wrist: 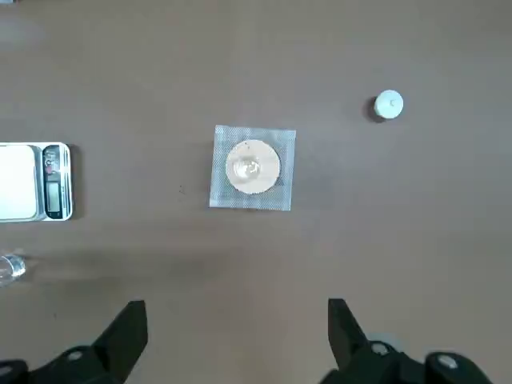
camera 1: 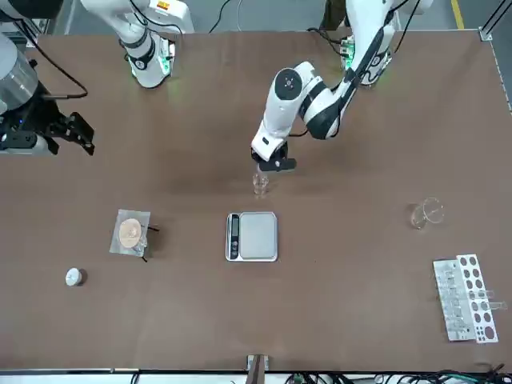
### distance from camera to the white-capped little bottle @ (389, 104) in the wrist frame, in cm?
Roughly 56.3 cm from the viewpoint.

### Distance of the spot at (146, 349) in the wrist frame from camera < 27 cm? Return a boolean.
False

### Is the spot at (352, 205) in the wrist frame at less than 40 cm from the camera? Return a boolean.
False

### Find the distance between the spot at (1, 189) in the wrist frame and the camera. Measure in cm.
It's about 56.7 cm away.

